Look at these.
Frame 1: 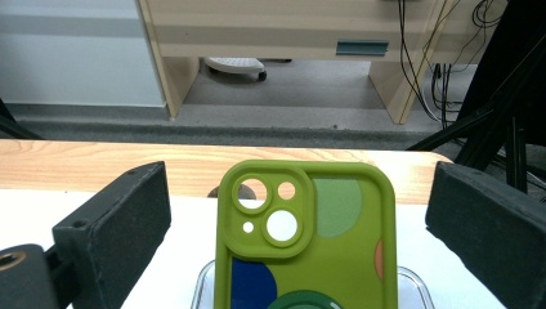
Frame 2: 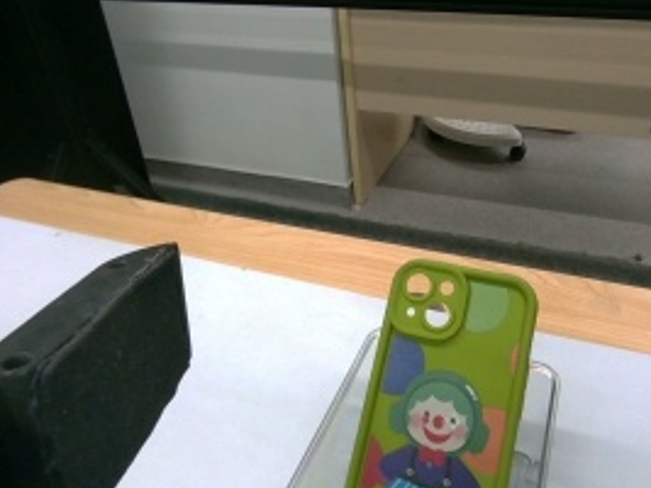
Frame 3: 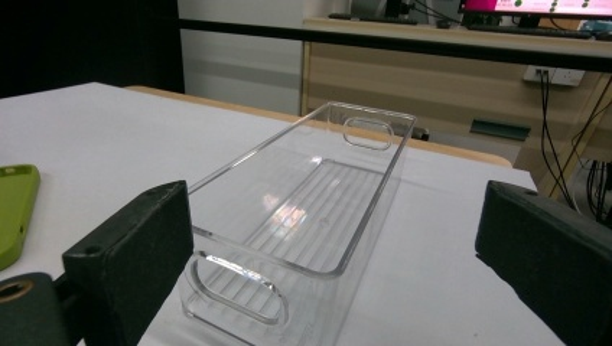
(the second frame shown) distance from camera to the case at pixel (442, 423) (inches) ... 10.1
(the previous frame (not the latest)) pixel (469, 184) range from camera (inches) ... 70.4
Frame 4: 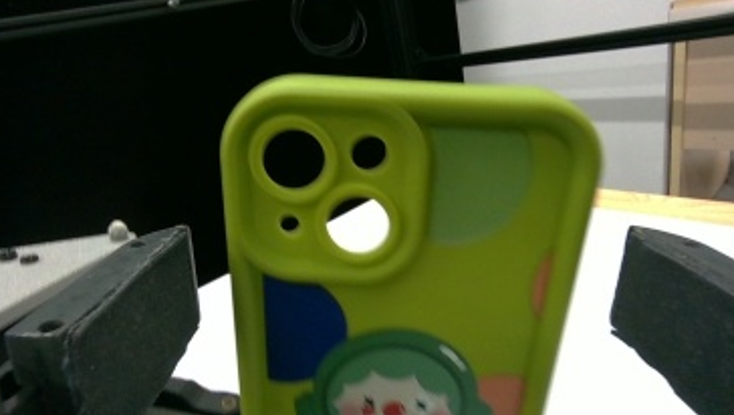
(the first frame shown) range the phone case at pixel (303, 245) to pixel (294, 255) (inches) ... 0.2
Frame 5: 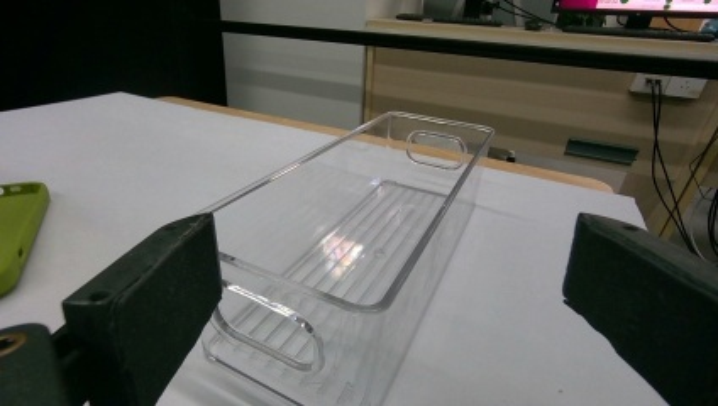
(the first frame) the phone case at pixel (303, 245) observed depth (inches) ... 4.7
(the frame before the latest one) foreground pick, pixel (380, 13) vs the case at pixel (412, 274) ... case at pixel (412, 274)
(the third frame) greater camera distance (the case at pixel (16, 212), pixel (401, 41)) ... pixel (401, 41)
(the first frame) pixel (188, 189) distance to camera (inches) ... 11.2
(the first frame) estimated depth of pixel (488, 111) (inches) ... 39.5
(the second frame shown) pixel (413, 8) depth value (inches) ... 38.7
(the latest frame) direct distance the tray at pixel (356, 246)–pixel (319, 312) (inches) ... 5.8
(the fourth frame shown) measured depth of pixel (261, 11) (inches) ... 54.4
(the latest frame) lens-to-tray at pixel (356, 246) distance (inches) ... 10.9
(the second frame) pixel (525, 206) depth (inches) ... 64.6
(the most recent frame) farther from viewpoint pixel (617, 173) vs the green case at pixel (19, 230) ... pixel (617, 173)
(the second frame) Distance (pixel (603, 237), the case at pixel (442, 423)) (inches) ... 56.4
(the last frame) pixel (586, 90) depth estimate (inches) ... 48.4
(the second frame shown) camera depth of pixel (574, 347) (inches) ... 13.9
